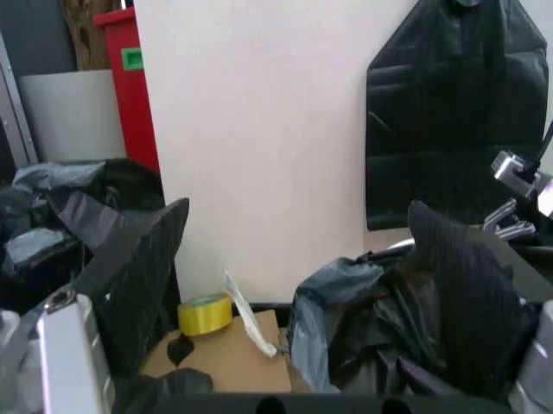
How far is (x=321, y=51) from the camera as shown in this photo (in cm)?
52.8

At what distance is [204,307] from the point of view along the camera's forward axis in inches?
23.40

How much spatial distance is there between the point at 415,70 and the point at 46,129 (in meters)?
0.99

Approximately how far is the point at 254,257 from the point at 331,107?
0.31m

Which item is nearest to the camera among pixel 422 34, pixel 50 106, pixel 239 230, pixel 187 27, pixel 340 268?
pixel 340 268

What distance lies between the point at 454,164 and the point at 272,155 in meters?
0.35

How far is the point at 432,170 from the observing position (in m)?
0.53

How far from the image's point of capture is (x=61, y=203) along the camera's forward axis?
575mm

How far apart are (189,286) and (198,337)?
12.7 cm

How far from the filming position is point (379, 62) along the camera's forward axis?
1.653ft

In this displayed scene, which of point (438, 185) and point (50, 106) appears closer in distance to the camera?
point (438, 185)

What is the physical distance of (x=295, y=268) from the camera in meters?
0.66

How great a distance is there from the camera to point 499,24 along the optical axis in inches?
18.31

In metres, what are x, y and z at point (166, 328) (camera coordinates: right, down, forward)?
(-0.244, 0.202, 0.625)

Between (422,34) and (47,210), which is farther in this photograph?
(47,210)

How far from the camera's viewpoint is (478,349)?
0.09 metres

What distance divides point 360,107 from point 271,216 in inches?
9.94

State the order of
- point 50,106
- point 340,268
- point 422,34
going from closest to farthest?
point 340,268 → point 422,34 → point 50,106

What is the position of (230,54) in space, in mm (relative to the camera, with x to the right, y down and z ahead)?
(-88, -228, 549)

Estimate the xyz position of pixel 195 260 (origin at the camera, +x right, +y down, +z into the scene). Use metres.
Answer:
(-0.194, 0.094, 0.683)

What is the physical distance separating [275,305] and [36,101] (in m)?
0.82

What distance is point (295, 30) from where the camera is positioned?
0.52 meters
